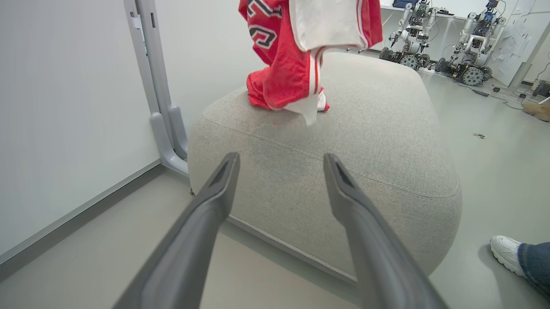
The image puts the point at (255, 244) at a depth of 57.8 centimeters.
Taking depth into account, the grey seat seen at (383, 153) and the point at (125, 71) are 64.5 centimeters apart.
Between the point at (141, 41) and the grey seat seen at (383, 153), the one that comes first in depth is the grey seat seen at (383, 153).
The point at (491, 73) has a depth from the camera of 229.6 centimeters.
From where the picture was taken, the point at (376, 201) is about 32.8 centimeters away.
